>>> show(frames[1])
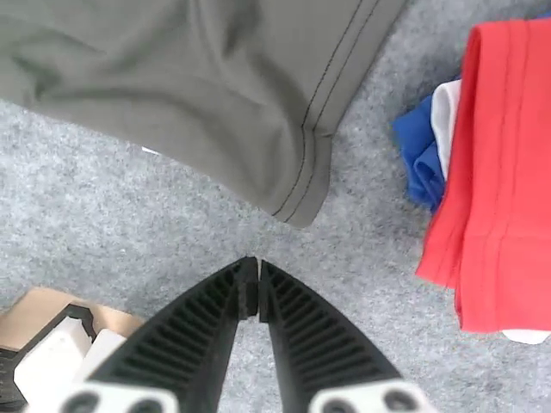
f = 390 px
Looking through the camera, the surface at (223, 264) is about 0.24 m away.
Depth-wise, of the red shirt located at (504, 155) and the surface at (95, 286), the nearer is the red shirt located at (504, 155).
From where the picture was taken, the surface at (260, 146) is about 0.22 m away.
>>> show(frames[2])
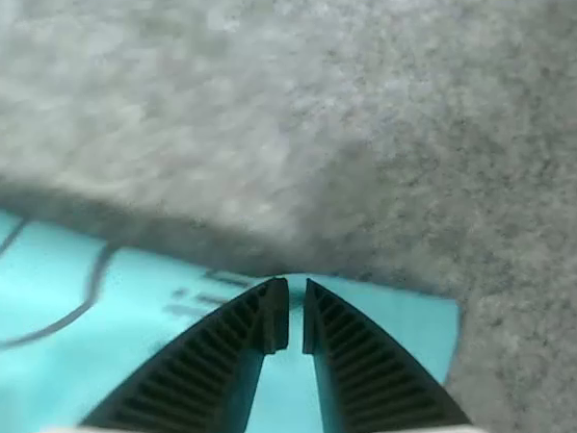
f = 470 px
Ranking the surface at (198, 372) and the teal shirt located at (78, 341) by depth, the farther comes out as the teal shirt located at (78, 341).
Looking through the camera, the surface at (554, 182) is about 0.13 m away.
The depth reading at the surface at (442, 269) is 0.14 m.
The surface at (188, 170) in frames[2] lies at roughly 0.13 m from the camera.
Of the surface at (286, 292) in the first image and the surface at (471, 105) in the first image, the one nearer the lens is the surface at (286, 292) in the first image.
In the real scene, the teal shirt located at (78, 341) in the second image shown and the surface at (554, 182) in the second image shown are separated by 0.14 m, point to point.
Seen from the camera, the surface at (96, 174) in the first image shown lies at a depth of 0.22 m.
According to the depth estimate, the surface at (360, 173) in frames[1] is 0.22 m from the camera.
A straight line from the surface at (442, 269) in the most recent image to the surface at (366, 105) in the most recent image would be 0.05 m long.
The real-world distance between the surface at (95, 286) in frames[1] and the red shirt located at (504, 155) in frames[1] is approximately 0.24 m.
